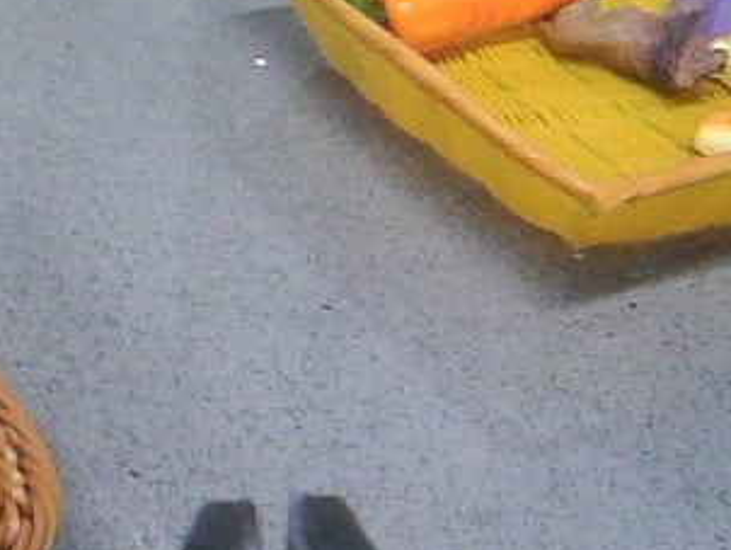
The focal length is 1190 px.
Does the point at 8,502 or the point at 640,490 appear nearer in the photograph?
the point at 8,502

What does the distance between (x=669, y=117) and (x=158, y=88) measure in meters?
0.253

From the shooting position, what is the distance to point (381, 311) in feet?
1.514

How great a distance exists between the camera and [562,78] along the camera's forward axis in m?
0.628

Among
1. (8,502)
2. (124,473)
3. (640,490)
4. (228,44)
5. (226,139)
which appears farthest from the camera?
(228,44)

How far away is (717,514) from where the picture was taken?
40.2 cm

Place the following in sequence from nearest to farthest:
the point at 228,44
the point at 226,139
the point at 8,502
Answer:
1. the point at 8,502
2. the point at 226,139
3. the point at 228,44

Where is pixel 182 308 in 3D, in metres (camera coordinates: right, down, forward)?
(-0.068, 0.013, 0.443)

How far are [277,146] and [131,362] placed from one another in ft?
0.540

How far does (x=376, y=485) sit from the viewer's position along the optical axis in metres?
0.387

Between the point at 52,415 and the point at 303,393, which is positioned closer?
the point at 52,415

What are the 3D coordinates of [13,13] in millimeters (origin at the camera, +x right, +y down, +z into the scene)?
(-184, -137, 617)

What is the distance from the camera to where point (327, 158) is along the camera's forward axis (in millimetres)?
543

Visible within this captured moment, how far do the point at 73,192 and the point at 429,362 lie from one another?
6.64 inches

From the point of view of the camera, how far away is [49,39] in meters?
0.599

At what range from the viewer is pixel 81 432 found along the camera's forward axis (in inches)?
15.05

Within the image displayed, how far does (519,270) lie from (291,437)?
14.3 centimetres

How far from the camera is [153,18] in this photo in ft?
2.084

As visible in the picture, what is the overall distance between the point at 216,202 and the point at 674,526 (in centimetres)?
22.5

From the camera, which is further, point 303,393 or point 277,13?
point 277,13

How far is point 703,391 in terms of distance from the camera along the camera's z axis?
0.453m

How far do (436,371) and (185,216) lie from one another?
0.129m

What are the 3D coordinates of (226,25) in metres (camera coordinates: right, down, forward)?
(-0.075, -0.134, 0.641)
